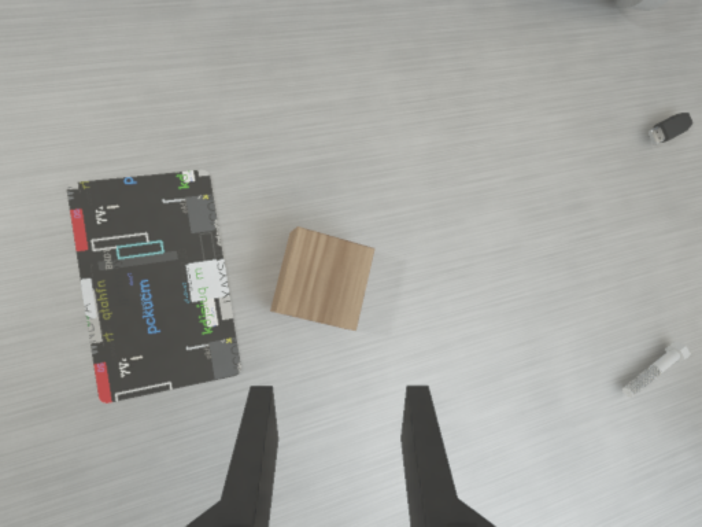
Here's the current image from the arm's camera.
Operator: How far are the block located at (322,279) and the plug located at (671,128) from each other? In cm, please. Number only.
Robot: 21.2
Operator: Estimate the camera's range to the plug located at (671,128). In cm, please. Number only.
Robot: 27.5
Operator: How far apart, point to point, are the card located at (152,283) and the bolt located at (657,368)? In cm, please. Number only.
Robot: 24.6
Operator: How far away does the block located at (322,279) sit from the point where this was shot? In cm, please. Number only.
Robot: 20.3
